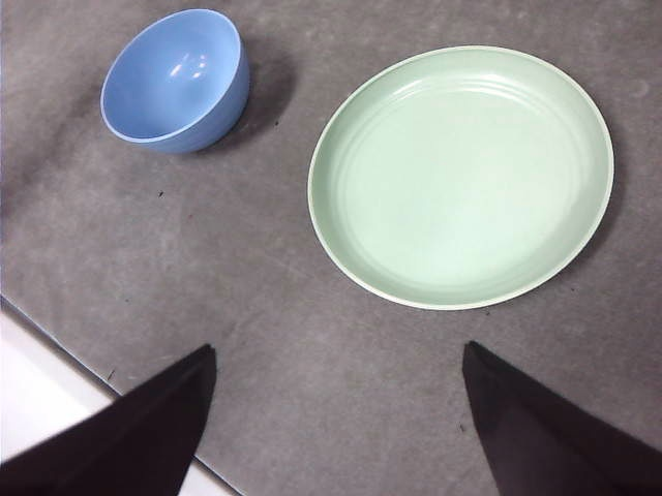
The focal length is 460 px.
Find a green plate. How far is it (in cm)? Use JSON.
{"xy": [460, 178], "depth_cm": 33.3}
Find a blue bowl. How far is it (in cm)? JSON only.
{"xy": [176, 87], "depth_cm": 44.3}
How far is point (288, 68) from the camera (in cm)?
42.8
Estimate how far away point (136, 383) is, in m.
0.35
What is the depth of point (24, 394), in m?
0.38
